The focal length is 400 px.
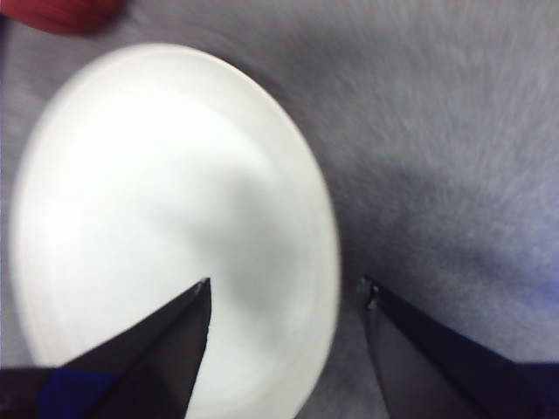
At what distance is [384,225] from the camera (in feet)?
0.53

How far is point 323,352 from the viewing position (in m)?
0.16

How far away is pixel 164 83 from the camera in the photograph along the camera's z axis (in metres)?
0.19

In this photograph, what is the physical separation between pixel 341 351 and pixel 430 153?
9.1 cm

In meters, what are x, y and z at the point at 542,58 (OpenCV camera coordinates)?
(0.086, -0.051, 0.133)

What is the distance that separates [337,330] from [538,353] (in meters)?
0.07

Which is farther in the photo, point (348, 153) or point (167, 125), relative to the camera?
point (167, 125)

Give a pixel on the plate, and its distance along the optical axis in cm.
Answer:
(158, 219), 21.3 cm

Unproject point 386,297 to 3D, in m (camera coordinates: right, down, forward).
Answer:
(0.029, 0.025, 0.113)

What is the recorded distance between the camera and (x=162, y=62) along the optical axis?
0.605 feet

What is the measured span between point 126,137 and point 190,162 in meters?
0.04

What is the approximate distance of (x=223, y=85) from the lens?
0.561 ft

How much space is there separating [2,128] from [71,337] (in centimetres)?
16.2

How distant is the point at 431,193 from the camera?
0.15m

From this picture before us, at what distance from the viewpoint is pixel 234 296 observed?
19.2 centimetres

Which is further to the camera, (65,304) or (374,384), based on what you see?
(65,304)

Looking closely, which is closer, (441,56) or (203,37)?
(441,56)

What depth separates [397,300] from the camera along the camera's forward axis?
111mm
